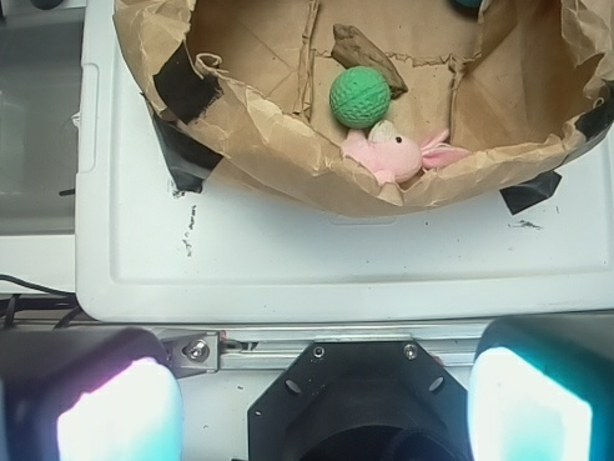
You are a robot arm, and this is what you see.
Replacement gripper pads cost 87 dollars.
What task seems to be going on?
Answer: A gripper seems to be set up to pick objects out of a paper container.
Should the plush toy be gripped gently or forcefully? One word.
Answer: Gently
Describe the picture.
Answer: A gripper's camera looks at a brown paper container holding a green ball, a pink plush bunny and a brown piece that looks like wood, on a white plastic surface.
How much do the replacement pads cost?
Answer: 87 dollars
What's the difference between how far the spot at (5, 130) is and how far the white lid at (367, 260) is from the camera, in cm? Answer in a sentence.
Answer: The spot at (5, 130) sits deeper in the scene than the white lid at (367, 260), by 8.6 cm.
